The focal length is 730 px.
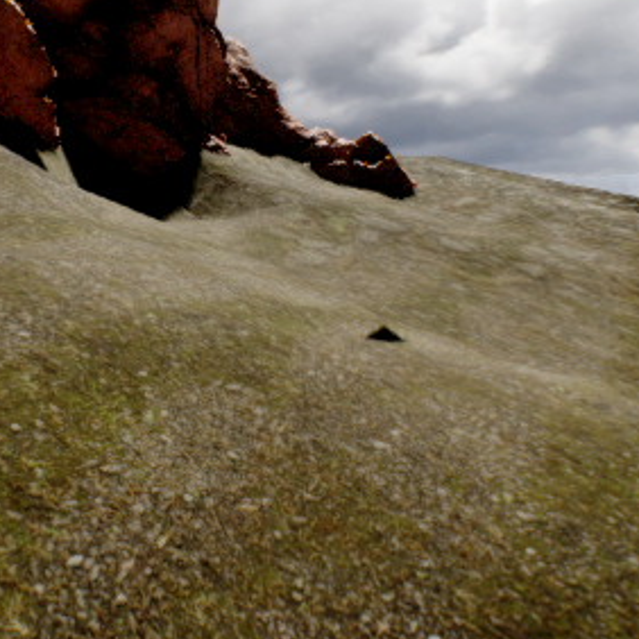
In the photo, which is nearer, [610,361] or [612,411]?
[612,411]

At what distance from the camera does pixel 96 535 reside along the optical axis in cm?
411

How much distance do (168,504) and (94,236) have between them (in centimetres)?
498

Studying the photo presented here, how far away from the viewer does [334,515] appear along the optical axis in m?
5.02

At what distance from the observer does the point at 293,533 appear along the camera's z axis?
475cm

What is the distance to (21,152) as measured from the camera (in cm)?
1157

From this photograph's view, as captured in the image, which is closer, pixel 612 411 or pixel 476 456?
pixel 476 456

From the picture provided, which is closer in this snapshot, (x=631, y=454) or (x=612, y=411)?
(x=631, y=454)

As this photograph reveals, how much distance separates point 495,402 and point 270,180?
39.9ft

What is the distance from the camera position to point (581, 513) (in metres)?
6.19

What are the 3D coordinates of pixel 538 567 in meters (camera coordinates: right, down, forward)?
(1.36, 1.54, 5.41)

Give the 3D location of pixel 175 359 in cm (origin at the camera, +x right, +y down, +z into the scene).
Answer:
(-119, 30, 591)

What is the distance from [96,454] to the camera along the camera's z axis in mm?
4612

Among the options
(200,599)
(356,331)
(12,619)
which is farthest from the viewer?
(356,331)

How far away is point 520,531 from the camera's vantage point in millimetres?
5638

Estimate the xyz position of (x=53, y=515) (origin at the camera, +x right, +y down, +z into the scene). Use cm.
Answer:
(-149, 106, 408)

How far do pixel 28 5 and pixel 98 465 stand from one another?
56.7ft

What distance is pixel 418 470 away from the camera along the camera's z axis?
5.74m

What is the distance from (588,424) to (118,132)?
41.5 feet

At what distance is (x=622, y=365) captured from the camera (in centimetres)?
1346

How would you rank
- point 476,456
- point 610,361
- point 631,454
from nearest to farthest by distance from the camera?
point 476,456
point 631,454
point 610,361

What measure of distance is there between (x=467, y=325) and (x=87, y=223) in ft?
21.2

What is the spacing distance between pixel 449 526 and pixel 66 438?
2.61 m
